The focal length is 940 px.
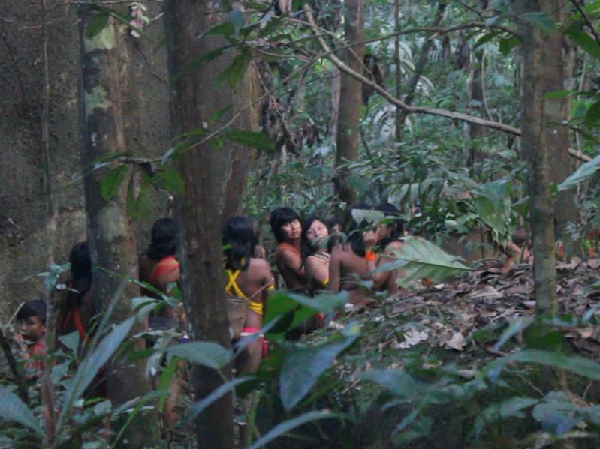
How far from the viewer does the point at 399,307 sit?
419 centimetres

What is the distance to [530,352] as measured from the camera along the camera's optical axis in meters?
1.75

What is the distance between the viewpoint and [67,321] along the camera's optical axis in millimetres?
6252

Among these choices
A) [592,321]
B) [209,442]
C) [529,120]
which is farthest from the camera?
[592,321]

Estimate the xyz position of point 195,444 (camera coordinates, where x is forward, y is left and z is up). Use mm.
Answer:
(4367, 487, -1028)

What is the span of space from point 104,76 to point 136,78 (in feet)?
11.6

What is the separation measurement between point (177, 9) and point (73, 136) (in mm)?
6275

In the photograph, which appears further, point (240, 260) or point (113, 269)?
point (240, 260)

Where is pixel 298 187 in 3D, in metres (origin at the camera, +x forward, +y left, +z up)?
(10.72, 0.02, 0.42)

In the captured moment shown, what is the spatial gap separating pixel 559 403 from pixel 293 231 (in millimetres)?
5468

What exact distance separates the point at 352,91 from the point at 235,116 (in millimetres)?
7146

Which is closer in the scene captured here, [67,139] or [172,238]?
[172,238]

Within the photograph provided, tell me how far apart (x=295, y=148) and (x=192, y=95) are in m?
6.79

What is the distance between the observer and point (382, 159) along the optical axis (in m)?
7.01

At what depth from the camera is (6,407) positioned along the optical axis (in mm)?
1821

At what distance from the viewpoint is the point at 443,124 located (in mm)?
13284

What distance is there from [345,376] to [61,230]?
6.04 meters

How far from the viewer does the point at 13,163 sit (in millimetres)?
7933

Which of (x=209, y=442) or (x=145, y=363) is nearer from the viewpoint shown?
(x=209, y=442)

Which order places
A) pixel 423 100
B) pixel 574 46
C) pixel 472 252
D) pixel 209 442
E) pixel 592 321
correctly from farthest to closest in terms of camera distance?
pixel 423 100, pixel 574 46, pixel 472 252, pixel 592 321, pixel 209 442

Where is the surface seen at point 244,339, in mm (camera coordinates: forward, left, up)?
(1804, 107, -222)

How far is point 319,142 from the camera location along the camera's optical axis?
1187cm

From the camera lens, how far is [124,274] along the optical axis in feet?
15.6
